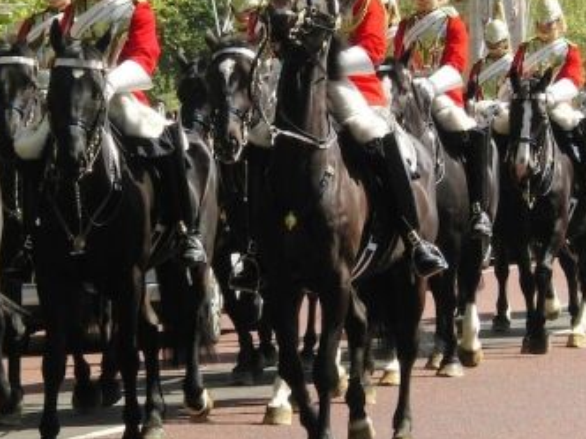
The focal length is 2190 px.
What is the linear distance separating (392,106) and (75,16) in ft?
7.75

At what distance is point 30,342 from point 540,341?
5.71 metres

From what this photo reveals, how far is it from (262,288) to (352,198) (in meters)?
1.16

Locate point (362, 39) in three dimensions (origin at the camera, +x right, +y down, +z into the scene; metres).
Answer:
(0.39, -1.01, 12.23)

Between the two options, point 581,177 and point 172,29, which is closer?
point 581,177

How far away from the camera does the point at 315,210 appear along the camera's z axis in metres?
10.9

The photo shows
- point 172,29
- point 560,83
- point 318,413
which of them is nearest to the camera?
point 318,413

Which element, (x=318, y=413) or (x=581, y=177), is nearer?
(x=318, y=413)

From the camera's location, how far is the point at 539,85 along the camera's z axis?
17.3 meters

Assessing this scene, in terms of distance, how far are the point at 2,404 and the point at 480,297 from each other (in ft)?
43.7

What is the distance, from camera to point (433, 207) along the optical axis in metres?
12.4

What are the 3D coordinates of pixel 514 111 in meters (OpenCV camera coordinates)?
(1.76, -0.86, 17.43)

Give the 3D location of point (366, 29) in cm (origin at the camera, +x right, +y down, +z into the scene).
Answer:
(41, -106, 1222)

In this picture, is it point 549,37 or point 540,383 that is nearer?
point 540,383

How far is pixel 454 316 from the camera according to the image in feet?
53.5

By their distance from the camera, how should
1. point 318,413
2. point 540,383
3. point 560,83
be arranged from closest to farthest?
point 318,413 → point 540,383 → point 560,83

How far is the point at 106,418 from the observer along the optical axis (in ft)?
44.6

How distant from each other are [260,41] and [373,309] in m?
1.76

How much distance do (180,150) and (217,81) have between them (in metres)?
0.82

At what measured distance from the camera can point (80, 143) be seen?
1123 centimetres

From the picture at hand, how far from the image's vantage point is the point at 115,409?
46.4 ft

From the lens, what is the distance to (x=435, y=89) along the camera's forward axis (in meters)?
15.8

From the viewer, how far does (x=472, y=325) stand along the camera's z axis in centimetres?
1633
